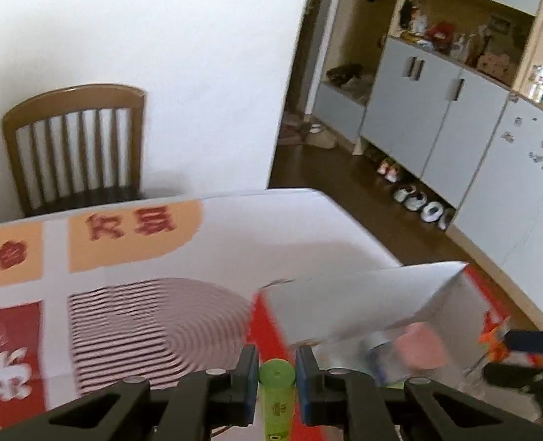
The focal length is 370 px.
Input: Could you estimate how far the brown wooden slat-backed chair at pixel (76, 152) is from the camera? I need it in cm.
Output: 107.9 cm
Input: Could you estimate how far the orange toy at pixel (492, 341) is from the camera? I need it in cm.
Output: 23.0 cm
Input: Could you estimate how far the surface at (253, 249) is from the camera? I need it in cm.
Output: 54.3 cm
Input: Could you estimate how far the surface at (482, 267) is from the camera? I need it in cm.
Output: 190.4 cm
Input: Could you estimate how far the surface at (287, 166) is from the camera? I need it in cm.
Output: 250.0 cm
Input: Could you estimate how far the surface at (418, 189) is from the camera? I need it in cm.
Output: 231.4 cm
